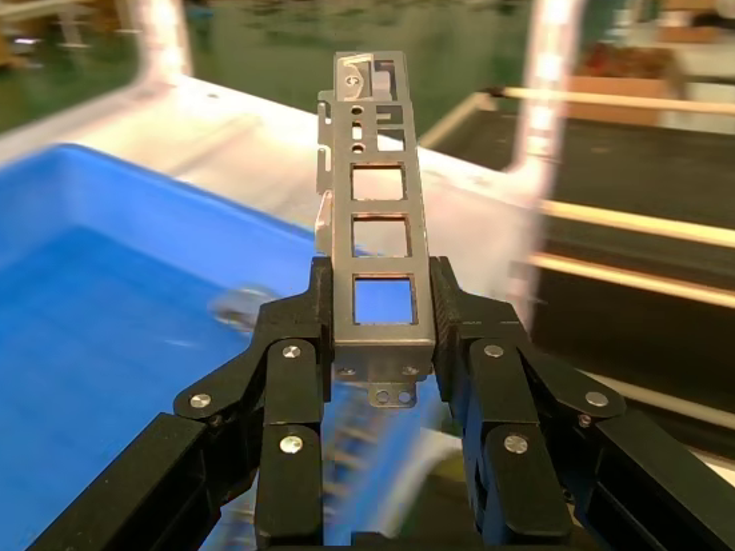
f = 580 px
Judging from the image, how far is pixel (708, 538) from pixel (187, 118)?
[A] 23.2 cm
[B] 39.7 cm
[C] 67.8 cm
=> C
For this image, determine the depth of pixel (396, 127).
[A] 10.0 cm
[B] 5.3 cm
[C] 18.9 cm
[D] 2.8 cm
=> C
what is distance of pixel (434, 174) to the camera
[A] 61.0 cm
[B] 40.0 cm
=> A
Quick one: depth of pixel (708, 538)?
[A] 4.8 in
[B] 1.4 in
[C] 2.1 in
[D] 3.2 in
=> D
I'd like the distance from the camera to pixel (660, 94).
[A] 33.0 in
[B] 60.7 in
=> B
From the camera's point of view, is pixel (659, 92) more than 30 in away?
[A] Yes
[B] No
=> A
